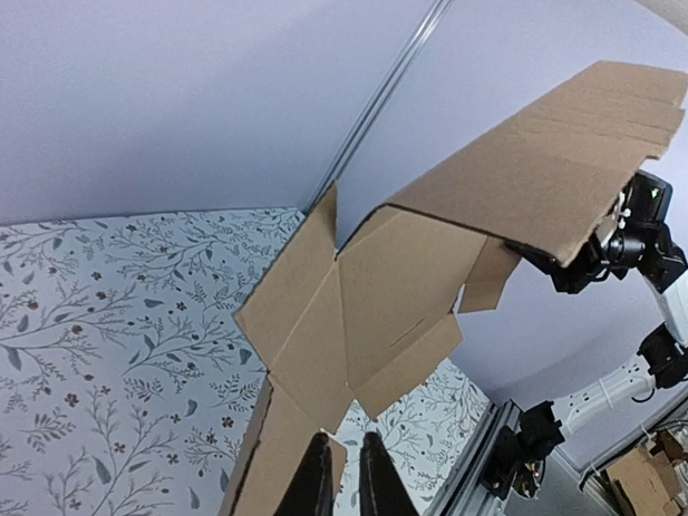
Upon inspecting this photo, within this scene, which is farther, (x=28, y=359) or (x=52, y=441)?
(x=28, y=359)

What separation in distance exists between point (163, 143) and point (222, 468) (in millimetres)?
520

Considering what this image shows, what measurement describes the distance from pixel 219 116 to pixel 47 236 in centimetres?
36.8

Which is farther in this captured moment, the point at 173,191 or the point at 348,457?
the point at 173,191

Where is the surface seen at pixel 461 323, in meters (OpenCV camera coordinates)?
(0.280, 0.158, 0.872)

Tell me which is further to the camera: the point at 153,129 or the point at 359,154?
the point at 359,154

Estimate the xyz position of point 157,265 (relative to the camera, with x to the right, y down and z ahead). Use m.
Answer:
(-0.311, 0.014, 0.584)

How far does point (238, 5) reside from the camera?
492 mm

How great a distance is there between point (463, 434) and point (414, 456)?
153mm

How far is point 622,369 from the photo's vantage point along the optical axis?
51.5 cm

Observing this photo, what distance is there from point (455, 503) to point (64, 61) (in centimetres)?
86.6

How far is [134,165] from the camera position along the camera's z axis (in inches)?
22.60

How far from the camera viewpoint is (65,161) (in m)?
0.466

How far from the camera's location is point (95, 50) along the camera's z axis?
389 mm

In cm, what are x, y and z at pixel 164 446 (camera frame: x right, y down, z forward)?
(-20.6, 21.7, 36.7)

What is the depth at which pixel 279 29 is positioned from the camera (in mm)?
579

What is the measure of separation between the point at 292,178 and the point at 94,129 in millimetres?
525

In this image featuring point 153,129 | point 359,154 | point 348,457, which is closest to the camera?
point 348,457

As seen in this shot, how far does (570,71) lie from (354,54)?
48.2 centimetres

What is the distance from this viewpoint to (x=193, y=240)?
0.689 m

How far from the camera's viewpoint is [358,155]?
98.8cm

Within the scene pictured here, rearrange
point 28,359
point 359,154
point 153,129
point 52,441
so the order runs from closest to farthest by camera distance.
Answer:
1. point 52,441
2. point 28,359
3. point 153,129
4. point 359,154

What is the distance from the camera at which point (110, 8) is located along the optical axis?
0.360m
